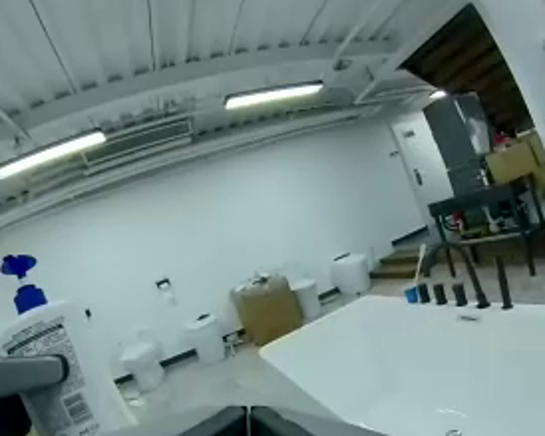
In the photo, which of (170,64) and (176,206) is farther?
(176,206)

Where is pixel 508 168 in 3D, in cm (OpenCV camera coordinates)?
(235.6, -55.3, 264.4)

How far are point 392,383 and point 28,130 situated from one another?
10.931 feet

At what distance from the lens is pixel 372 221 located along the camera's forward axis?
4879mm

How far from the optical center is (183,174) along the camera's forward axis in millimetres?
4130

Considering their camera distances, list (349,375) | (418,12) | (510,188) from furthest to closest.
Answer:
(418,12)
(510,188)
(349,375)

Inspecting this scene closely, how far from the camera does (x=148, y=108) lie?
3.168 metres

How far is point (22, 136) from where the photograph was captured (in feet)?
7.001

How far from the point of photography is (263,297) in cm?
333.4

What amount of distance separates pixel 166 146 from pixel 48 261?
86.90 inches

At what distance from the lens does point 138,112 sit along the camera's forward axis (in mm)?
3149

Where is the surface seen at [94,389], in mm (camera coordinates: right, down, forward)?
(-153, 145, 207)

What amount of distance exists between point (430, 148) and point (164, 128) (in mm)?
4905

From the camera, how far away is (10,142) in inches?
84.98

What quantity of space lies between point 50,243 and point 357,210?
14.985 feet

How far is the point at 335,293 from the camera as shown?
440.0 centimetres

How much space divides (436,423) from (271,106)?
13.850 feet

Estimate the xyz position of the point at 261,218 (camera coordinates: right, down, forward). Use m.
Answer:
(-0.156, -0.004, 4.327)

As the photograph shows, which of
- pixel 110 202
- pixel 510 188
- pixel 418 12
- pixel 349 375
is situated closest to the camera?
pixel 349 375

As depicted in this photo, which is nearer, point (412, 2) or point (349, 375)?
point (349, 375)

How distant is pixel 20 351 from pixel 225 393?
252.7cm

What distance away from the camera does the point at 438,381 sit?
1.129 meters
